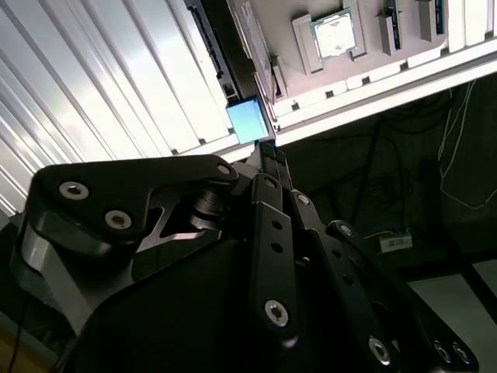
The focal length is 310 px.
The true width of the disk is 2.0 cm.
Comparing how far the grey holder tray and the disk are from the camera, the nearer is the disk.
